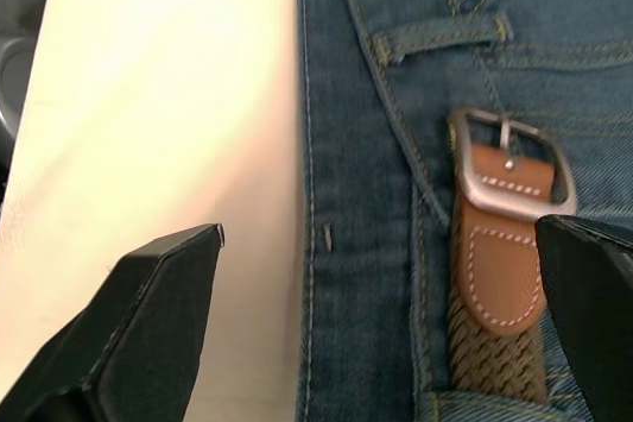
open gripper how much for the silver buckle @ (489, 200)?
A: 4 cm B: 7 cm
A: 4 cm
